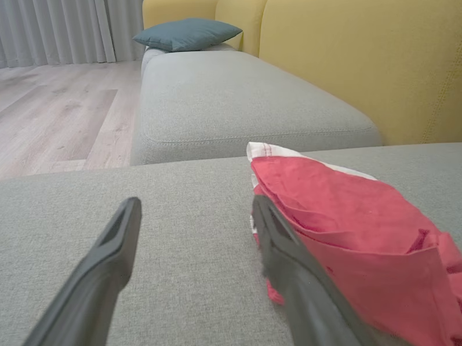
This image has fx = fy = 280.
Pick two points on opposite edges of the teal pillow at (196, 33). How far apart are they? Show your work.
Actual size ≈ 64.3 cm
Edge pixels: (134, 39), (241, 29)
Size in pixels = √((241 - 134)² + (39 - 29)²) = 107 px
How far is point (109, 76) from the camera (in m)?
2.715
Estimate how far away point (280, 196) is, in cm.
19.8
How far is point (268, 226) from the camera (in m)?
0.087
